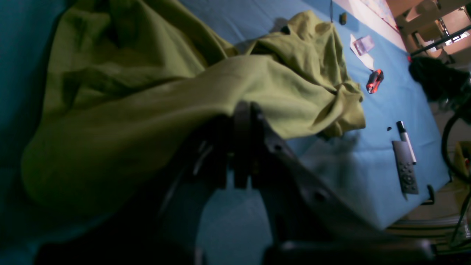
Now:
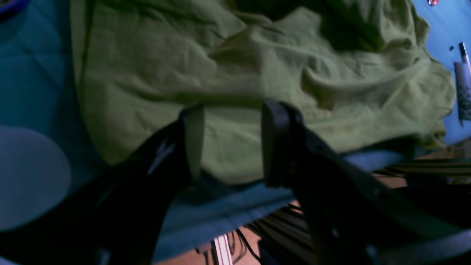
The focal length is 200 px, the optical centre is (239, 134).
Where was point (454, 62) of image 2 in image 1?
[393, 141]
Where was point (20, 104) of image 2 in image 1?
out of view
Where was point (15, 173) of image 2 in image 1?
out of view
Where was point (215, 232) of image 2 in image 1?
out of view
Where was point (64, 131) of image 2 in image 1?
out of view
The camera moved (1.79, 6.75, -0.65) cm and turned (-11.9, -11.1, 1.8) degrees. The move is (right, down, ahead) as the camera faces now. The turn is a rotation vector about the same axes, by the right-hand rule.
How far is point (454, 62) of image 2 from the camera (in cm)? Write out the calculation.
Same point in image 1: (393, 141)
Lens distortion: too large to triangulate
Estimated depth ≈ 46.7 cm
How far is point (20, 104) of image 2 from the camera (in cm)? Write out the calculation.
Same point in image 1: out of view, so can't triangulate
Estimated depth ≈ 16.7 cm
